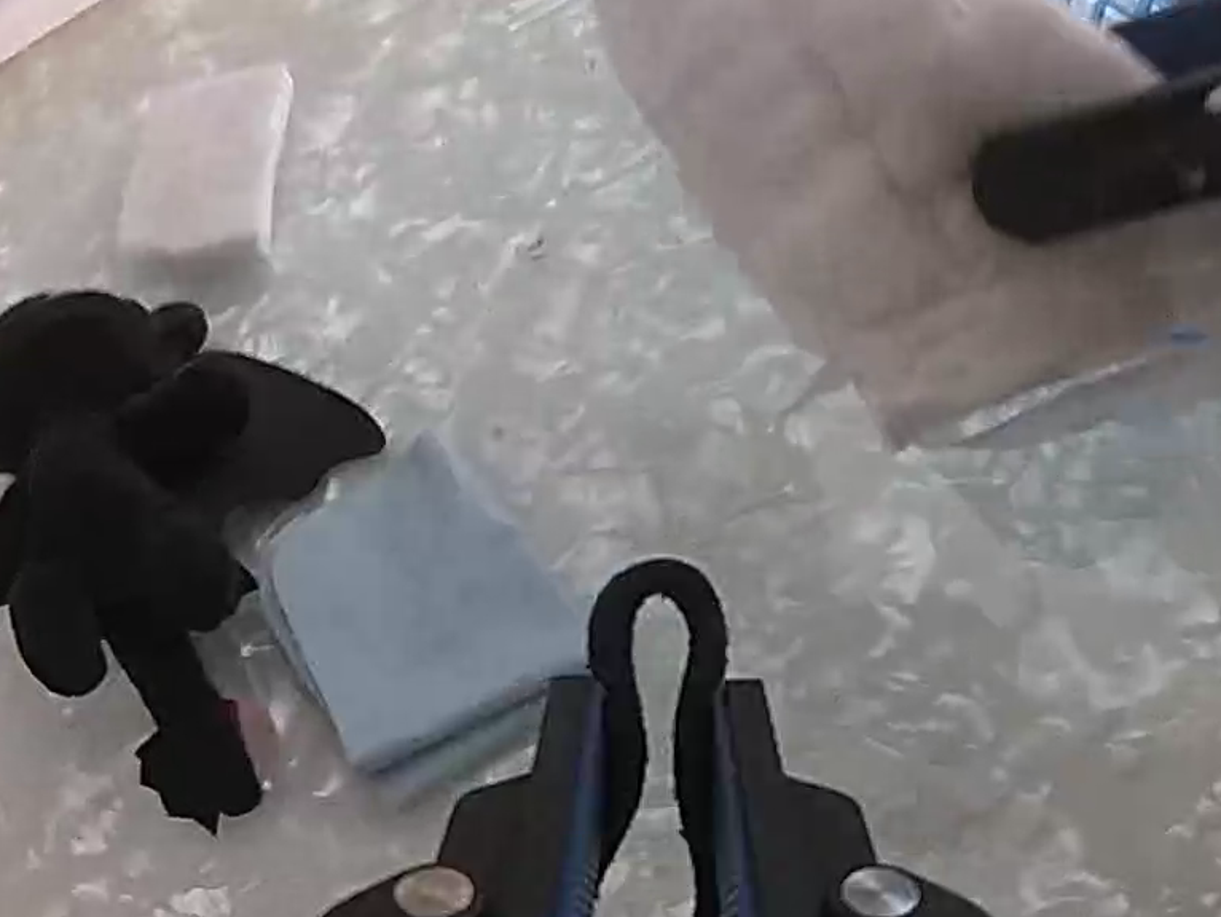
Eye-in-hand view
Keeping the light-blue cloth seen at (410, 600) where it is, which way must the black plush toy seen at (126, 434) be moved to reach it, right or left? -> right
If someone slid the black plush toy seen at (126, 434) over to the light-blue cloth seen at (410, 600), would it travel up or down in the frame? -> down
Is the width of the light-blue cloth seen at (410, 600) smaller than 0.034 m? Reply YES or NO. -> NO
